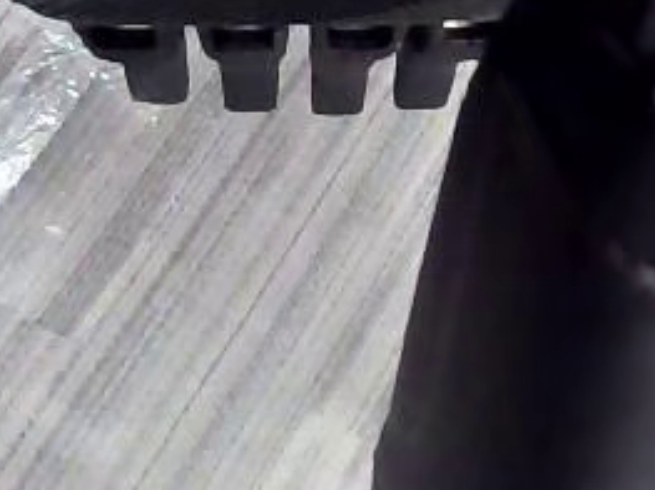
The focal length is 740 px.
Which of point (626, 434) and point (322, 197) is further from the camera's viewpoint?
point (322, 197)

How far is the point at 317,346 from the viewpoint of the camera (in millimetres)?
772

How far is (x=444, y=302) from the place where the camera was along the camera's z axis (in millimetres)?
70

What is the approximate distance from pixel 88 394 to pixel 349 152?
32.7 cm

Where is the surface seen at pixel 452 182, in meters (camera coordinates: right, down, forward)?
(0.012, -0.006, 0.073)

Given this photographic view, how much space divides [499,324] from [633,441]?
0.040ft

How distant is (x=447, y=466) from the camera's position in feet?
0.225

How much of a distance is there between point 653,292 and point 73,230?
623 mm

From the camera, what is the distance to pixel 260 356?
0.737m

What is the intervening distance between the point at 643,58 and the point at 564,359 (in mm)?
21

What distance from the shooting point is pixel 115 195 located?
632 mm

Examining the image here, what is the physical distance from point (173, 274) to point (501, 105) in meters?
0.631

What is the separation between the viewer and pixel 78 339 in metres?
0.646

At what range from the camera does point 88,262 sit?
25.01 inches

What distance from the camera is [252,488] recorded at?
772 mm

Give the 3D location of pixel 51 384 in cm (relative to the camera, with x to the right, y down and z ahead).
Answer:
(-23.6, 11.7, 64.4)

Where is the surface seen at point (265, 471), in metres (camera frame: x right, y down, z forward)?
(-0.063, 0.223, 0.774)

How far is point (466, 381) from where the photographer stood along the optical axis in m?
0.064
